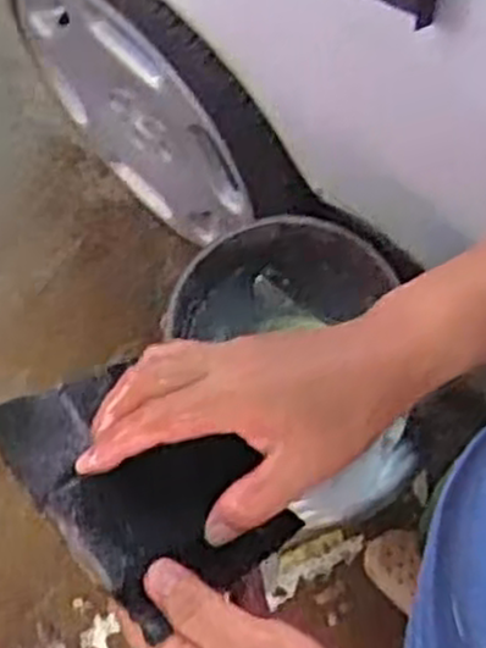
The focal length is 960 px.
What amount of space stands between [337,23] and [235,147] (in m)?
0.19

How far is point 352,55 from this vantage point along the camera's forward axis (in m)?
1.04

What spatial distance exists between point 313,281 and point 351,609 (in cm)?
64.7

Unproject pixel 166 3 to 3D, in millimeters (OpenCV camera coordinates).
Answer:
(-87, -369, 1098)

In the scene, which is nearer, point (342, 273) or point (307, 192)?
point (342, 273)

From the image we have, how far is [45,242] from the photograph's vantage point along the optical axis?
163.4cm

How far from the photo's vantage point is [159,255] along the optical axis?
159.1cm

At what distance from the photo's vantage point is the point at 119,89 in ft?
4.53

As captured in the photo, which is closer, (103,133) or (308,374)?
(308,374)

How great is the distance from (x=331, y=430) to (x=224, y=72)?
747mm

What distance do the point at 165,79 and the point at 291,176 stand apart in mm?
214

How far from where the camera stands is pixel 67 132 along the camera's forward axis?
1651mm

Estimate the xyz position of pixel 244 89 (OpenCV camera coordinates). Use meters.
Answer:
(0.002, -0.276, 1.122)

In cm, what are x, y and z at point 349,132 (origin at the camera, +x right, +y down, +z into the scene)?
(12.3, -22.1, 109.2)

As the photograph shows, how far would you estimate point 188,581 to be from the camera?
0.45m

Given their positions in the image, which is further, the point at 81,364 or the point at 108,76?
the point at 81,364

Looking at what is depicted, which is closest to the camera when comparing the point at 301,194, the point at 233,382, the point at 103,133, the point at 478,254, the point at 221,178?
the point at 233,382

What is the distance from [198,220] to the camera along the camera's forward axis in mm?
1456

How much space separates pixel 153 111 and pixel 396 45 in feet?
1.44

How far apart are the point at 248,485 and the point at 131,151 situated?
108.3 centimetres

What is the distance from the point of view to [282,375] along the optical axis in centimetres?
46.2

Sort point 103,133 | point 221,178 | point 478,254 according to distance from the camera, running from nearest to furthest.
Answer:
point 478,254 → point 221,178 → point 103,133

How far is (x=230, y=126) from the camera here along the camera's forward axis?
1129 millimetres
